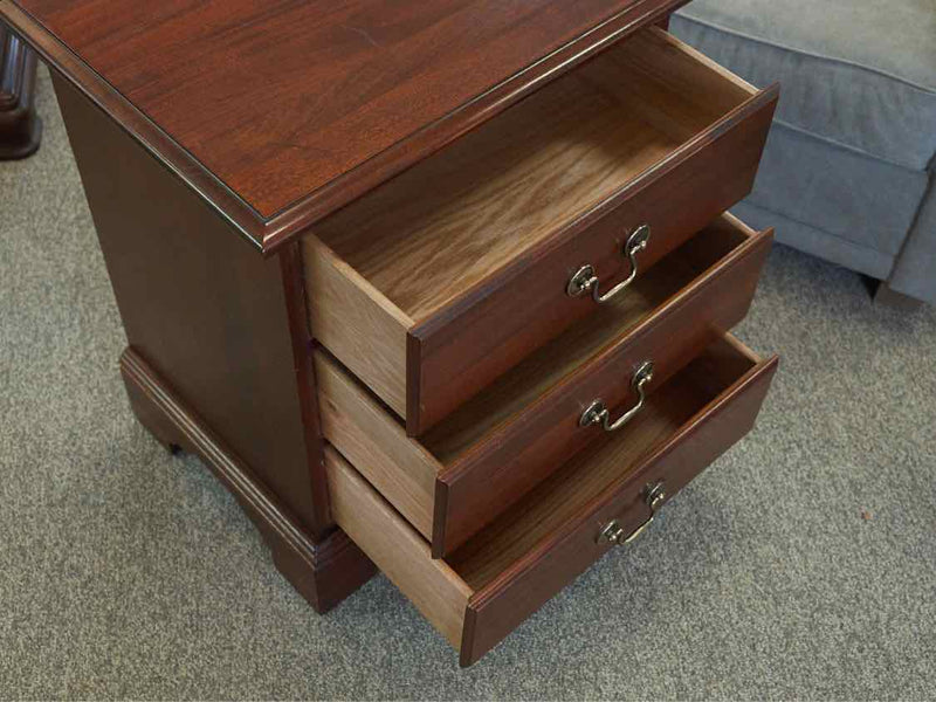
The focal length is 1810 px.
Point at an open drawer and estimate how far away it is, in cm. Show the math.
Position in the image: (531, 221)
Opposite edges: (331, 351), (773, 88)
Apparent span = √((773 − 331)² + (351 − 88)²) = 514 px
True span ≈ 49.6 cm
Depth = focal length × true span / apparent span = 1810 × 49.6 / 514 = 174.7 cm
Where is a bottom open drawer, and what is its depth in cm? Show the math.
Position in the image: (561, 503)
Opposite edges: (403, 591), (775, 370)
Apparent span = √((775 − 403)² + (591 − 370)²) = 433 px
True span ≈ 44.4 cm
Depth = focal length × true span / apparent span = 1810 × 44.4 / 433 = 185.6 cm
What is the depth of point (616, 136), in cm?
186.2
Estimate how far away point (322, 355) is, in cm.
172.1
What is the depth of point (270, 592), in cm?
205.2
